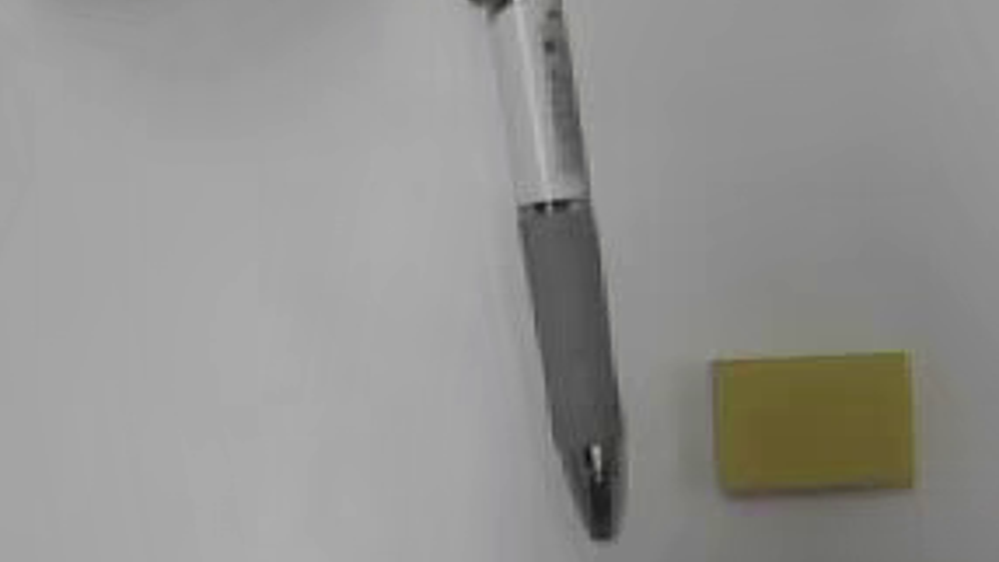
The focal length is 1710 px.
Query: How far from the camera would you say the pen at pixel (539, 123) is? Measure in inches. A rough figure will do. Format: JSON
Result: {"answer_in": 11}
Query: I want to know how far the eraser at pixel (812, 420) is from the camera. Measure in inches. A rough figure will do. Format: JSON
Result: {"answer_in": 11}
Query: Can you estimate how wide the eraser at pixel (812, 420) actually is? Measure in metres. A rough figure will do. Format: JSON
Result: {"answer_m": 0.02}
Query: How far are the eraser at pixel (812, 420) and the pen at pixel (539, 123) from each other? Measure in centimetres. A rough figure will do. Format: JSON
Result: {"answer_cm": 6}
